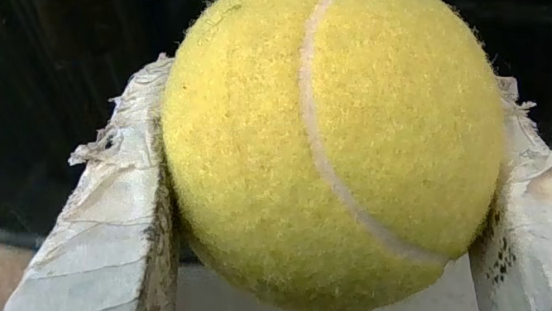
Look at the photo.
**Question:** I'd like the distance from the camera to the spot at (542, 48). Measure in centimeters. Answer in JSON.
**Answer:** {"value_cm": 40.9}

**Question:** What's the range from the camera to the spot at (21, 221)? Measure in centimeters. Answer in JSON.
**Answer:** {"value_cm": 33.2}

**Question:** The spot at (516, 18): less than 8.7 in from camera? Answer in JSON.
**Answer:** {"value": false}

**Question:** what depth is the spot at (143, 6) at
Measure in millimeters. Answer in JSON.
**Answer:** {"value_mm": 451}

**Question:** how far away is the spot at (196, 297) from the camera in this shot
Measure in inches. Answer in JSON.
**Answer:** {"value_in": 29.5}

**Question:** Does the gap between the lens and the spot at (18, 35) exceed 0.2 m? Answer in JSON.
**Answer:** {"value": true}

